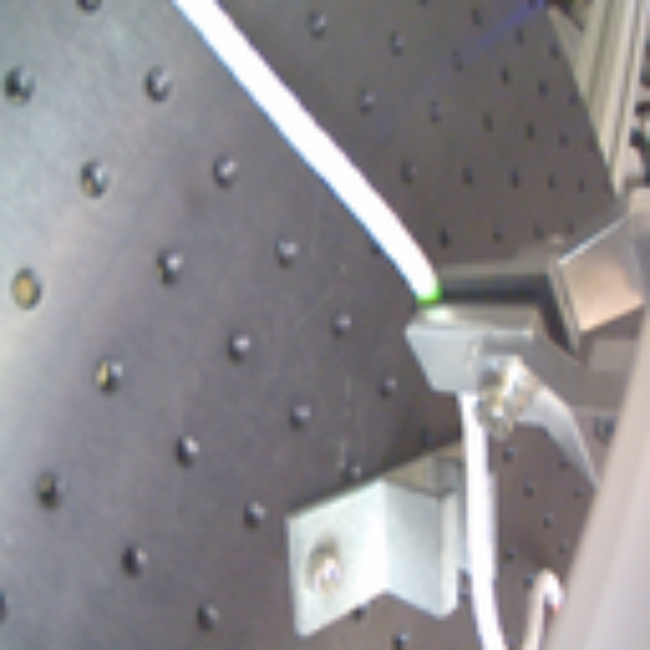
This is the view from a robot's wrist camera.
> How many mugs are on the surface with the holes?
None
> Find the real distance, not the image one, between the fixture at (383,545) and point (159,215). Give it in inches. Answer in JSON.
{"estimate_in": 4.2}
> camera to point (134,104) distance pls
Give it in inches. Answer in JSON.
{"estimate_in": 5.0}
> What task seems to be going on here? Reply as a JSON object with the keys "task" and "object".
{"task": "routing a cable through metal fixtures on a board", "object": "white cable"}
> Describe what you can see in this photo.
A dark metal surface covered in rows of small holes fills most of the view, with metal brackets bolted to it on the right and near the bottom. A thick white cable runs down from the top to one of the metal pieces, and a white length continues below it. The picture is slightly blurry.
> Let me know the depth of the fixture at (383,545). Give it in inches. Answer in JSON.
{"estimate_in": 6.8}
